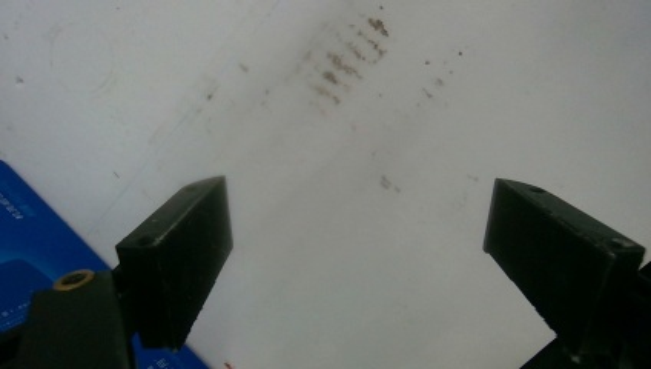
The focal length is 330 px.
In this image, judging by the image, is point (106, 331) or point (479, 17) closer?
point (106, 331)

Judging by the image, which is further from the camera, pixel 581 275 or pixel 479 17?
pixel 479 17

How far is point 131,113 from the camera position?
9.51 inches

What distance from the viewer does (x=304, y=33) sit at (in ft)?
0.73

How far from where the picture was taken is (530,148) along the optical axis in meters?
0.22

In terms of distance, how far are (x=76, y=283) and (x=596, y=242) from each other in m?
0.10

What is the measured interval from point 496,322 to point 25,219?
33.8 cm

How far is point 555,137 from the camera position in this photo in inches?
8.50

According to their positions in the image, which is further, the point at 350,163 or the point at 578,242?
the point at 350,163

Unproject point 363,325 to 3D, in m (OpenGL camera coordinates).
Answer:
(0.027, -0.102, -0.243)

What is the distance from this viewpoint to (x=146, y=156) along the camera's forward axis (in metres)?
0.24

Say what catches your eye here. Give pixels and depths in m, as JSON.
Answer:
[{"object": "box", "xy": [29, 246], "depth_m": 0.218}]

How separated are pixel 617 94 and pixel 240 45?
0.25 metres

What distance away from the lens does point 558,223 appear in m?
0.07

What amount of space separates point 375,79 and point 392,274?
0.444ft

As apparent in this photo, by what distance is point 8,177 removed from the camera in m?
0.25

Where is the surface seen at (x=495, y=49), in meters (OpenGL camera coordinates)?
(0.109, 0.087, -0.213)

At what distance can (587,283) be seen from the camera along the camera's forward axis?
6.7 centimetres
